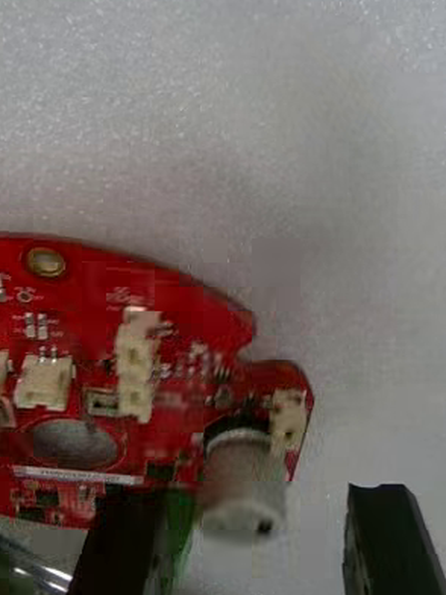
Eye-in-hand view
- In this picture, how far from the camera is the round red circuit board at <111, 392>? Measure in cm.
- approx. 11.5 centimetres
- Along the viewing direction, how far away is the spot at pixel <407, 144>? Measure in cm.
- approx. 10.1 centimetres
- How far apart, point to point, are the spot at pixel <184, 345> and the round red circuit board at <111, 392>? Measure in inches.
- approx. 0.7 inches
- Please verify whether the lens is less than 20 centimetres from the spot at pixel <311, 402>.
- yes
